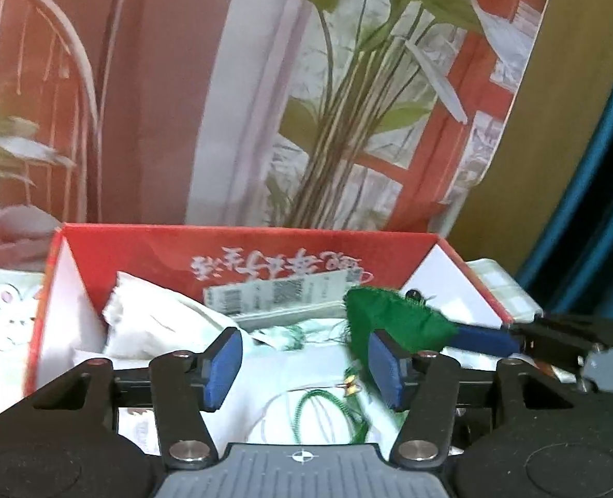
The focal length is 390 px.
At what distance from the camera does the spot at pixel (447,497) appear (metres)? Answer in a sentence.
The distance from the camera to the spot at pixel (447,497) is 0.048 metres.
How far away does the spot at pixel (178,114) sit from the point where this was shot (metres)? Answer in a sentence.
In this image, the depth of the spot at pixel (178,114) is roughly 0.375 metres.
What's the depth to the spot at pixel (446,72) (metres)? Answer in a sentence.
The spot at pixel (446,72) is at a depth of 0.428 metres.
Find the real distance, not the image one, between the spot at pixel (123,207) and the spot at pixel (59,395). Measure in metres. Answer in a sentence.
From the spot at pixel (123,207) to the spot at pixel (59,395) it is 0.394 metres.
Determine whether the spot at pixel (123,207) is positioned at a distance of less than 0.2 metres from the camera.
no
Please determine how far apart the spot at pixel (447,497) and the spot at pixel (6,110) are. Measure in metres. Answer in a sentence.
The spot at pixel (6,110) lies at a distance from the spot at pixel (447,497) of about 0.446 metres.
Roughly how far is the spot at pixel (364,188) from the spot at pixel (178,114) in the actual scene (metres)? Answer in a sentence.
As the crow flies, the spot at pixel (364,188) to the spot at pixel (178,114) is 0.267 metres.
